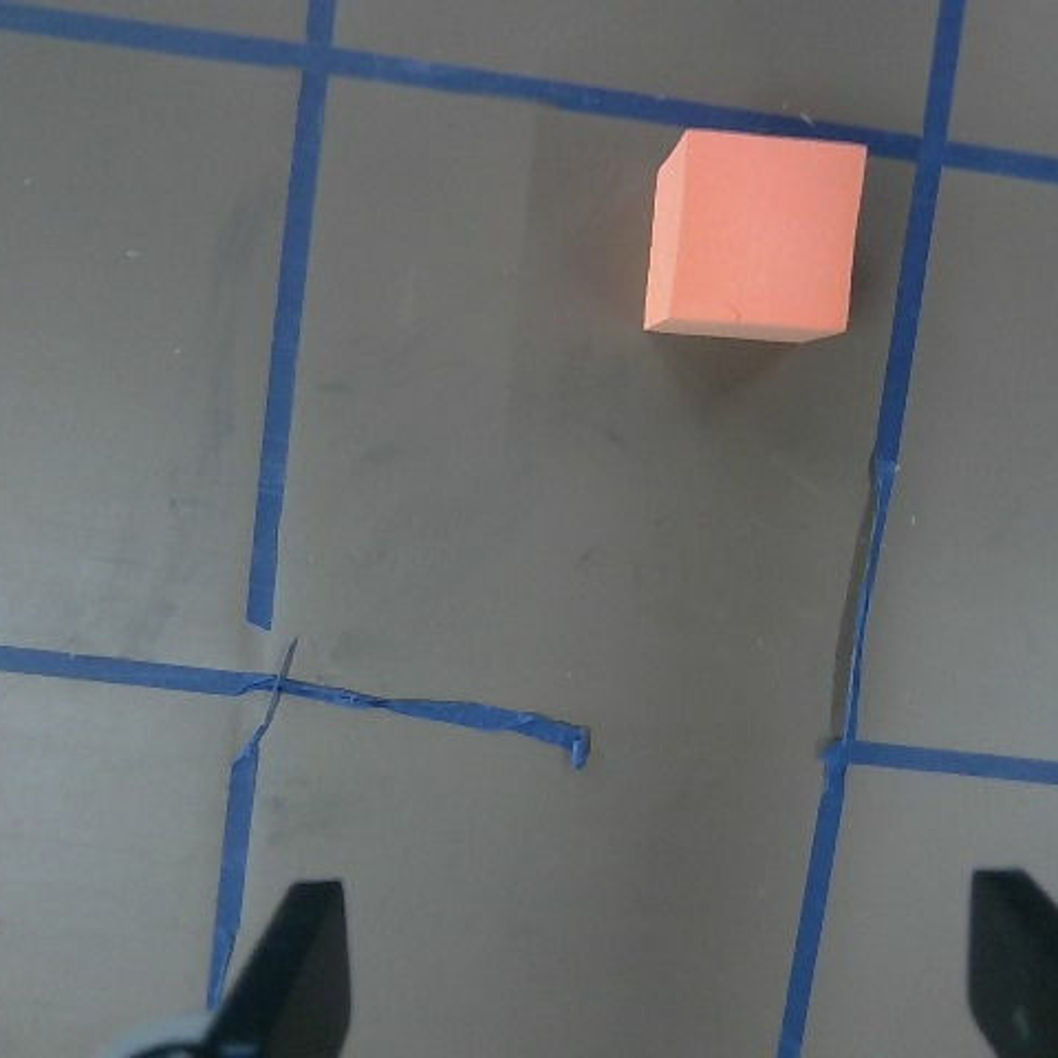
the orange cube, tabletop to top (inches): 2.3
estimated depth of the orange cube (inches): 13.3
